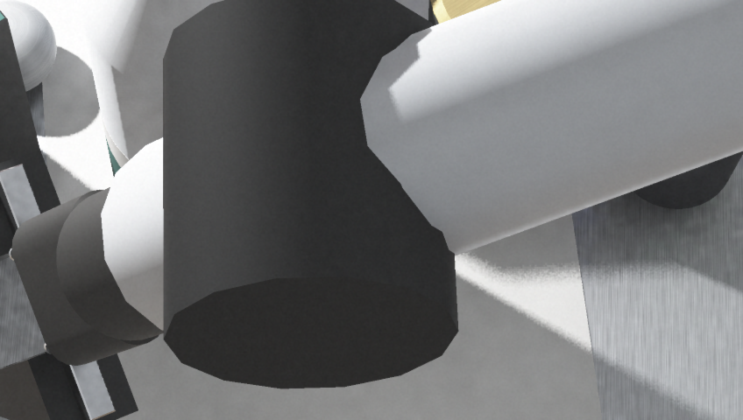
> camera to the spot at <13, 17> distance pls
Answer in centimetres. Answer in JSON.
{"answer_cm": 121.2}
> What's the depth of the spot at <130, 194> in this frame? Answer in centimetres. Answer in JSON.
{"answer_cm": 83.0}
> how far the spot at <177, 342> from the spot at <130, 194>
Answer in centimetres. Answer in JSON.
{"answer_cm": 6.5}
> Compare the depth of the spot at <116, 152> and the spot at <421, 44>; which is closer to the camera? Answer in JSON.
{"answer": "spot at <421, 44>"}
